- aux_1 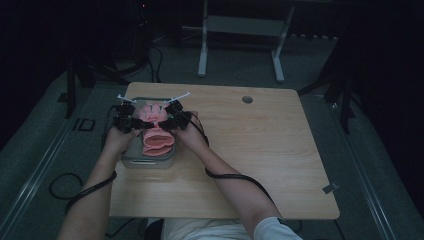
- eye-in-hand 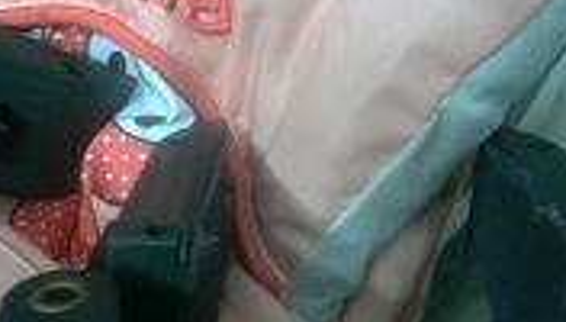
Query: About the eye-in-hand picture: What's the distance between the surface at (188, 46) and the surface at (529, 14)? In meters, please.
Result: 0.044
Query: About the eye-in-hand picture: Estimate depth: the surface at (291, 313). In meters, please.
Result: 0.097
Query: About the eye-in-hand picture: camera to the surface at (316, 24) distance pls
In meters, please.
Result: 0.089
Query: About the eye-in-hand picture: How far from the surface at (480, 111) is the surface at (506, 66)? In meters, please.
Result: 0.007
